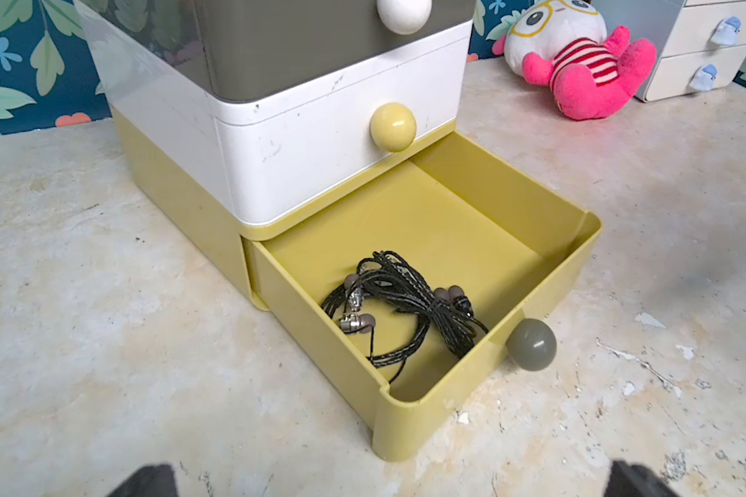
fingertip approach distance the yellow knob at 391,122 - 21.3 cm.
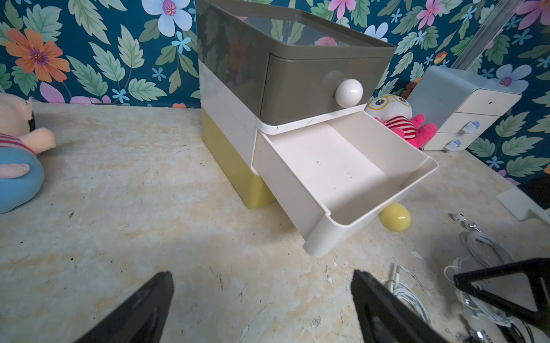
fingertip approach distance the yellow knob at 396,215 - 9.1 cm.
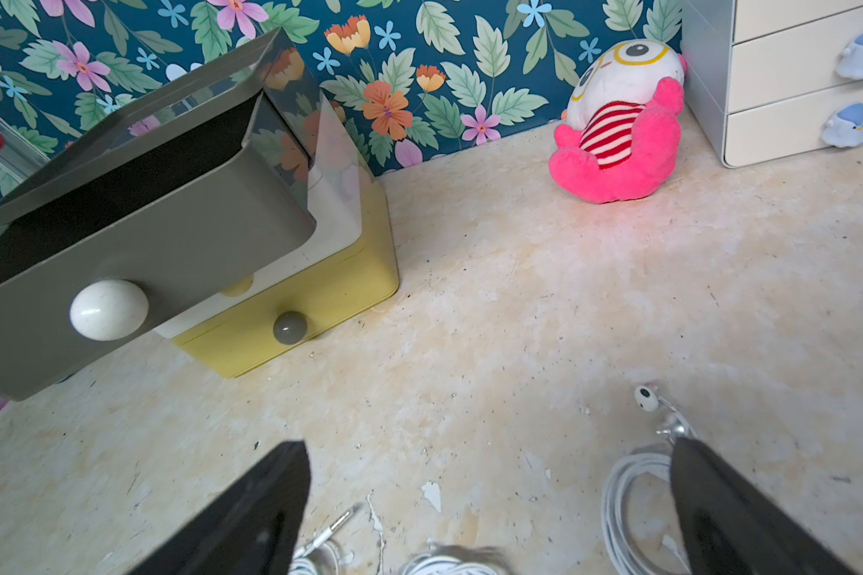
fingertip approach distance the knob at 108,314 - 9.2 cm.
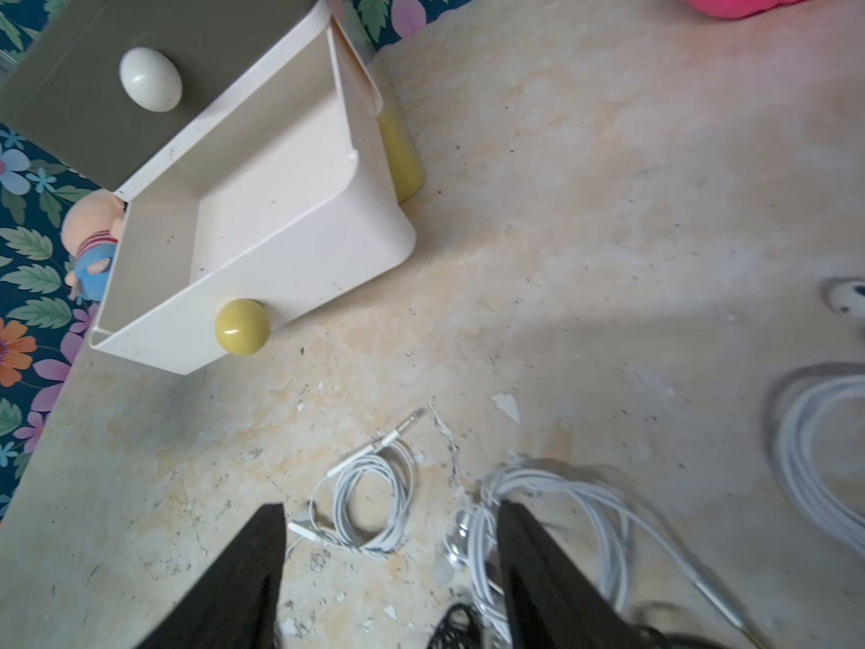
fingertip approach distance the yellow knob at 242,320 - 10.4 cm.
